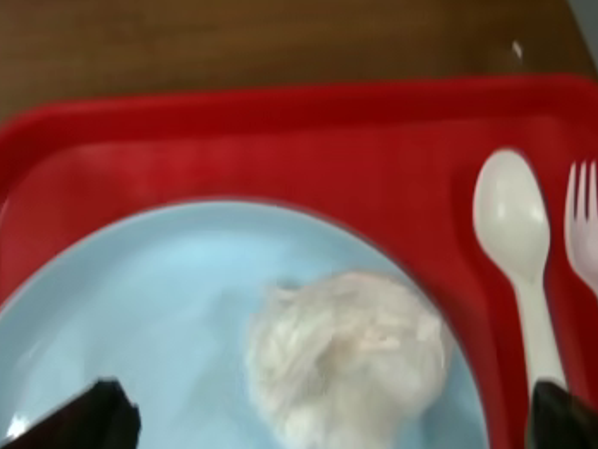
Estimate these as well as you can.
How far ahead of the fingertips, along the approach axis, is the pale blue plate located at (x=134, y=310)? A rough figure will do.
0.10 meters

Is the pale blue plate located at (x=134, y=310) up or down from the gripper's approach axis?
down

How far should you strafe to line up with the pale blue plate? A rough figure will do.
0.07 meters to the left

